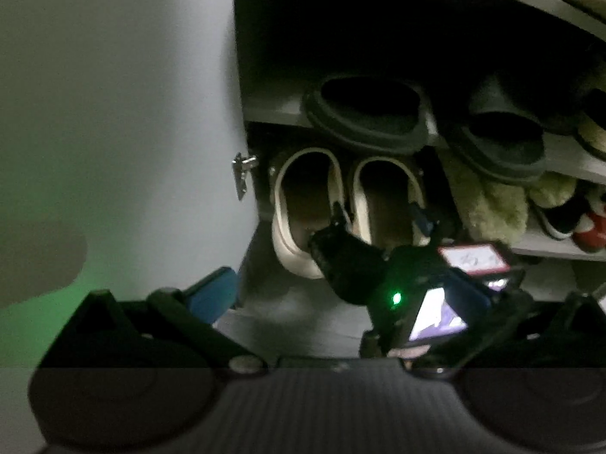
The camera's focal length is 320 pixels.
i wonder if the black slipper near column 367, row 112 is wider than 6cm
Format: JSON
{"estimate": true}

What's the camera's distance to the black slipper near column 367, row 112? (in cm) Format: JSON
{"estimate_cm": 30.5}

